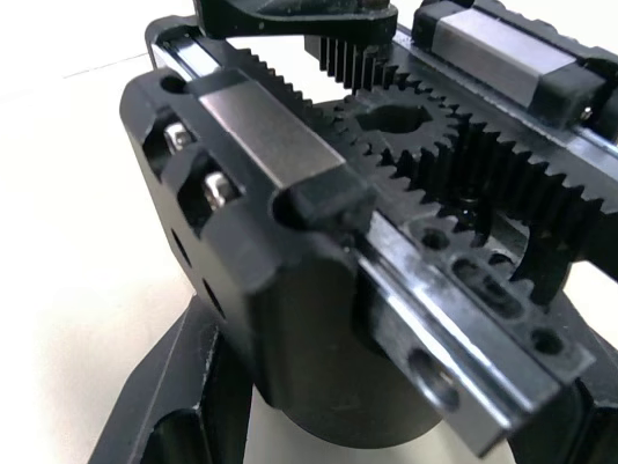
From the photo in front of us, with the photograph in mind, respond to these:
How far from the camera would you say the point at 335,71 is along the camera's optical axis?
82 millimetres

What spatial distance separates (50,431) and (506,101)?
0.337 ft

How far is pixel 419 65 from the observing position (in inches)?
2.90

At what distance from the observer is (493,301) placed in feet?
0.163

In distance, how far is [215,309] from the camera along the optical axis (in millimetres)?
63

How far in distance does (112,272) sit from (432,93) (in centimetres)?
8.7

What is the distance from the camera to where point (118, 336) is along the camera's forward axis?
10.2 centimetres

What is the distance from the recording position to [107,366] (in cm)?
9.8

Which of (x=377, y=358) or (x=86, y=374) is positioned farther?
(x=86, y=374)

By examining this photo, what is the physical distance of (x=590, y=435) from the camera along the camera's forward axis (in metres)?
0.058

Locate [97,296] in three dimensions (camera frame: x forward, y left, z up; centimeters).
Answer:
(10.9, 5.1, -1.6)

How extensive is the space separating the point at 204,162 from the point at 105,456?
0.038 metres

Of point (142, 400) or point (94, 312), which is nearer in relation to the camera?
point (142, 400)

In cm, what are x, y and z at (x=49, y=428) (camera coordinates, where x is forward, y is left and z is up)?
(9.0, 5.2, -3.9)

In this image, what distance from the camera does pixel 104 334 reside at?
10.3 cm

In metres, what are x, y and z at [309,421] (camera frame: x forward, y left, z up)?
(0.082, 0.000, -0.035)

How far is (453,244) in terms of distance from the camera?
5.2 centimetres

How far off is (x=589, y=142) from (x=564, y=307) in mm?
27

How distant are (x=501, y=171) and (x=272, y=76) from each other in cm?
3.6

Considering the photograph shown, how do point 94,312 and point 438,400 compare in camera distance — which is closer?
point 438,400

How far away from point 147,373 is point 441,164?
5.1 centimetres
